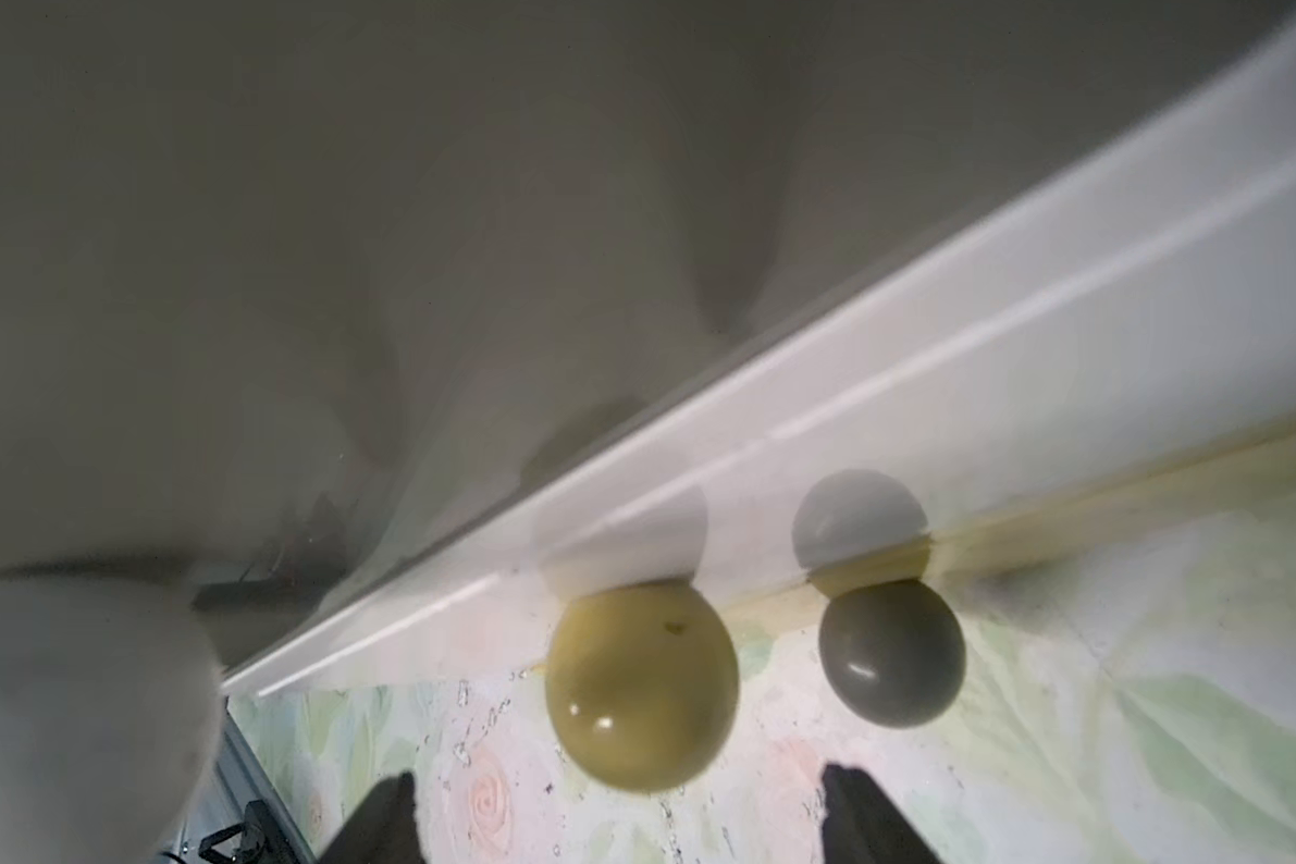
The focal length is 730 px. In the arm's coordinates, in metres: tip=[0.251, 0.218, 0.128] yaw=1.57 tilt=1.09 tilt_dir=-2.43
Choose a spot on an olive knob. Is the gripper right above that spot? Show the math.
Olive knob: at (639, 684)
Spot straight below the gripper: (698, 784)
Offset right in the image ≈ -0.003 m
Offset up in the image ≈ 0.013 m
Image right, in the arm's axes = (cos(yaw), sin(yaw)) = (cos(1.57), sin(1.57)) = (0.001, 1.000)
Image up, in the arm's axes = (-sin(yaw), cos(yaw)) = (-1.000, 0.001)
Move = offset right · image right + offset up · image up = -0.003 · (0.001, 1.000) + 0.013 · (-1.000, 0.001) = (-0.013, -0.003) m
Goal = tip + move = (0.251, 0.218) + (-0.013, -0.003) = (0.238, 0.215) m
Length of the move = √((-0.013)² + (-0.003)²) = 0.013 m
Lined up (within 0.02 m)? 0.013 < 0.02, so yes
